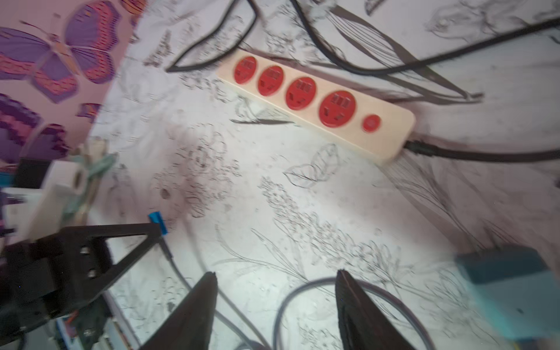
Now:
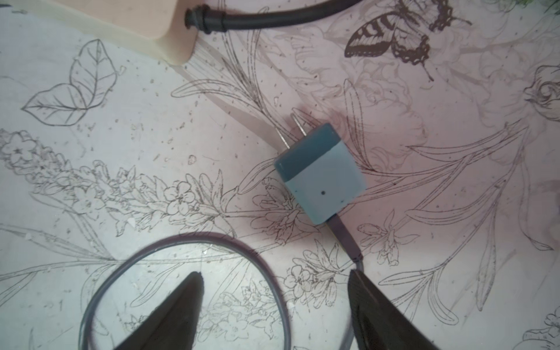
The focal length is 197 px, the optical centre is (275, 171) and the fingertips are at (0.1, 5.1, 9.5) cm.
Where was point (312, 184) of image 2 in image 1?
[508, 299]
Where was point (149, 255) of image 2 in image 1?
[329, 286]
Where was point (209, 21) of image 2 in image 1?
[423, 149]
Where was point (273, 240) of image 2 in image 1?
[439, 327]
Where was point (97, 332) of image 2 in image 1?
[282, 323]
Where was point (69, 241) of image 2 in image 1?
[284, 255]
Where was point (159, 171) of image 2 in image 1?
[351, 232]
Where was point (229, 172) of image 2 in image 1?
[407, 252]
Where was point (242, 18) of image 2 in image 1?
[453, 152]
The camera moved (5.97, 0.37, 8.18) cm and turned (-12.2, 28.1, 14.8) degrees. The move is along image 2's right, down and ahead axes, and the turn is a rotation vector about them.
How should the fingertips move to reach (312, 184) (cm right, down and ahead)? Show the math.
In image 1: (508, 299)
Lens distortion: small
Without the rotation = (508, 299) rotated by (12.2, -28.1, -14.8) degrees = (357, 187)
Disparity in x = 357 - 312 = 45 px
Pixels from centre = 357 - 275 = 82 px
Depth = (focal length · move right - pixels from centre · move ahead) / disparity = (197 · 5.97 - 82 · 8.18) / 45 = (1176.09 - 670.76) / 45 = 505.33 / 45 = 11.2 cm
Right of the camera = (x - centre x) · depth / focal length = (312 - 275) · 11.2 / 197 = 2.1 cm
Down from the camera = (y - centre y) · depth / focal length = (184 - 171) · 11.2 / 197 = 0.7 cm
From the fingertips = (right, down, depth) - fingertips = (2.1, 0.7, 11.2) - (0.1, 5.1, 9.5) = (2.0, -4.4, 1.7) cm
If I closed now, would that point be between the fingertips? no
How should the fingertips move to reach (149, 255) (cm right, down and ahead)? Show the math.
In image 1: (329, 286)
Lens distortion: small
Without the rotation = (329, 286) rotated by (12.2, -28.1, -14.8) degrees = (250, 229)
Disparity in x = 250 - 149 = 101 px
Pixels from centre = 250 - 275 = -25 px
Depth = (focal length · move right - pixels from centre · move ahead) / disparity = (197 · 5.97 - (-25) · 8.18) / 101 = (1176.09 - (-204.5)) / 101 = 1380.59 / 101 = 13.7 cm
Right of the camera ≈ -8.8 cm
Down from the camera ≈ 5.5 cm
From the fingertips = (right, down, depth) - fingertips = (-8.8, 5.5, 13.7) - (0.1, 5.1, 9.5) = (-8.9, 0.4, 4.2) cm
If I closed now, would that point be between the fingertips? no
